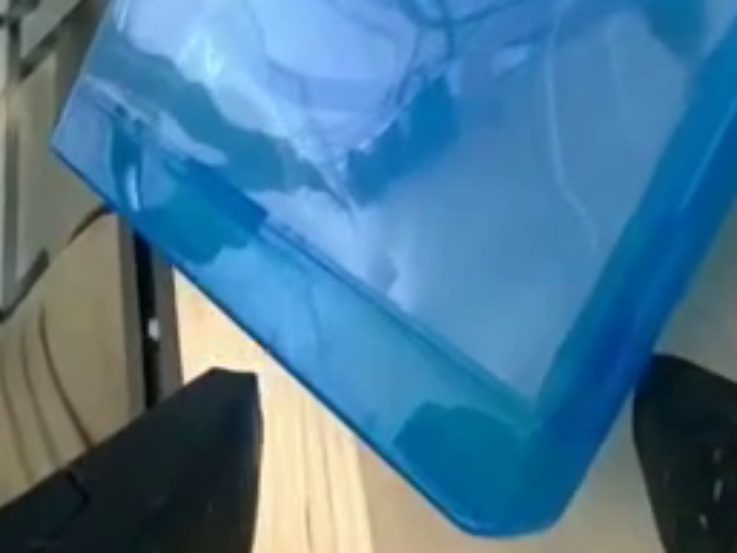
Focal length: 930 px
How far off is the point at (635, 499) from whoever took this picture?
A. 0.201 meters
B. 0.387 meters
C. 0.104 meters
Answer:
C
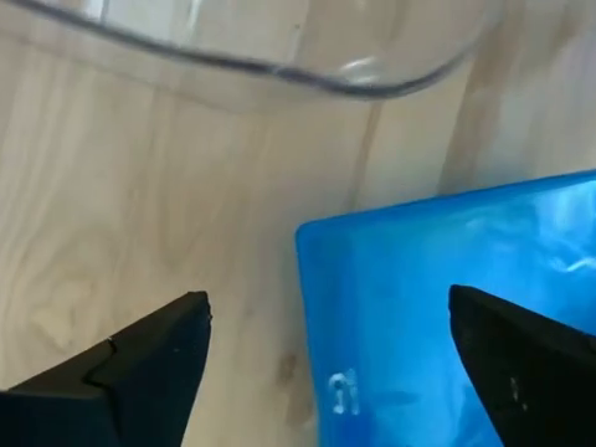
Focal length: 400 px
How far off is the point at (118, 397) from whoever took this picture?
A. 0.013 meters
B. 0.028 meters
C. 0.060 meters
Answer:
C
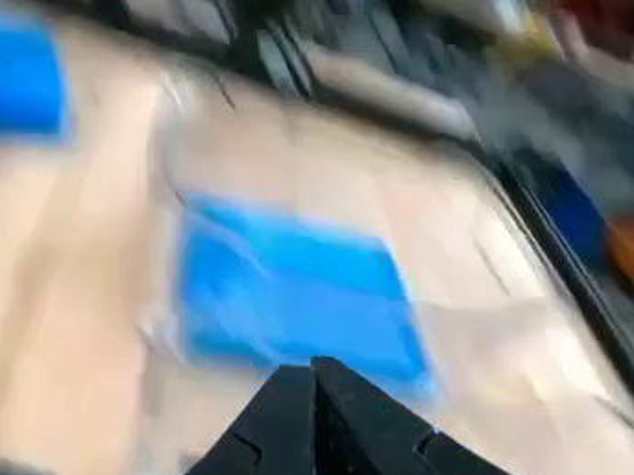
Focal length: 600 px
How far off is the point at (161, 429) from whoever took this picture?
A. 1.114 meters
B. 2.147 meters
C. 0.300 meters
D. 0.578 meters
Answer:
C
